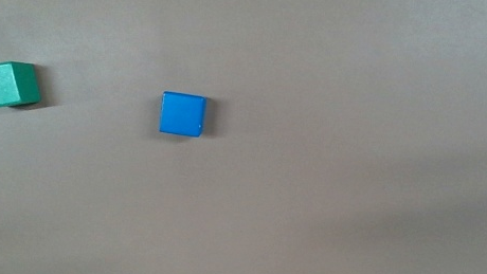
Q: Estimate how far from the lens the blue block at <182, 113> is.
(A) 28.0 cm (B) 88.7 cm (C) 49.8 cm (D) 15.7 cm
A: (C) 49.8 cm
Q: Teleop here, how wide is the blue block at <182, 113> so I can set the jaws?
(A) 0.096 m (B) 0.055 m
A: (B) 0.055 m
